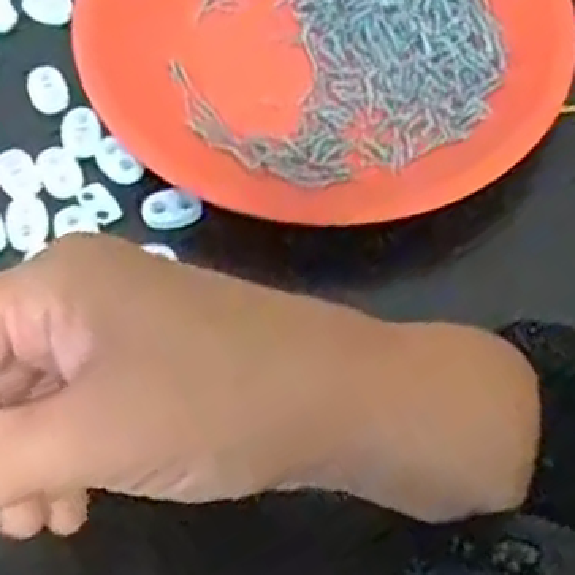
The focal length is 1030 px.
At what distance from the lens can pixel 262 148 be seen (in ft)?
1.33

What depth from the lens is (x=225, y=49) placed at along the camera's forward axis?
427 millimetres

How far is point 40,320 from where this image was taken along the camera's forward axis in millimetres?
254

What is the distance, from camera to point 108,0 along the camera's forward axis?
411 mm

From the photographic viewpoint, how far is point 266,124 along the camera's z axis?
1.345 feet

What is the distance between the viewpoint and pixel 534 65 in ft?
1.33

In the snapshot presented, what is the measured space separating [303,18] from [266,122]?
0.06 meters

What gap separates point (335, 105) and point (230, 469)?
206 mm

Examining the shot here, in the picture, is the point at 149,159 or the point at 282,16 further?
the point at 282,16

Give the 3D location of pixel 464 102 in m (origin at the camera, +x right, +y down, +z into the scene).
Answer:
(0.071, -0.074, 0.411)

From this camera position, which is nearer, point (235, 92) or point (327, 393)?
point (327, 393)

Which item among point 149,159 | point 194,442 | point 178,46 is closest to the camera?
point 194,442

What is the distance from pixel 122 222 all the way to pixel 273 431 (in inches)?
6.36

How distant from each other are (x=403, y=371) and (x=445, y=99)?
179 millimetres

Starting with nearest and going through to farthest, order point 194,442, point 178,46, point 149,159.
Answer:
point 194,442
point 149,159
point 178,46

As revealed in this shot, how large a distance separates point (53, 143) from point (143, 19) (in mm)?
65

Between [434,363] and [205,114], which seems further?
[205,114]

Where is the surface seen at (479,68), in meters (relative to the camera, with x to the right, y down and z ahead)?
(0.078, -0.089, 0.416)

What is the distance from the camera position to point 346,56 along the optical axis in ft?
1.39

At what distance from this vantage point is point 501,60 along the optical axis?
416 mm

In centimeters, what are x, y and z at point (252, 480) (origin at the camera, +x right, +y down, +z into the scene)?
(-0.8, 4.7, 24.8)

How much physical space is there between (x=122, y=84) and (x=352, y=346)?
7.14 inches

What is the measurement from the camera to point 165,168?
15.02 inches
